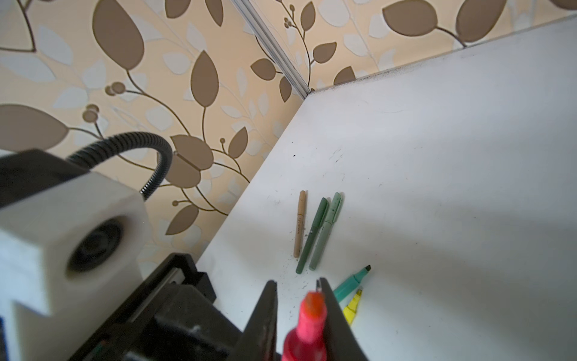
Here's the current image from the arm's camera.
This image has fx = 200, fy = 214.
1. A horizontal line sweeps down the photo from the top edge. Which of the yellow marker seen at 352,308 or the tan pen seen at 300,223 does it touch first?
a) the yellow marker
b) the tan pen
b) the tan pen
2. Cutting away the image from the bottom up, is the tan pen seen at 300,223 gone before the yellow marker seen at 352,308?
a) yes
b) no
b) no
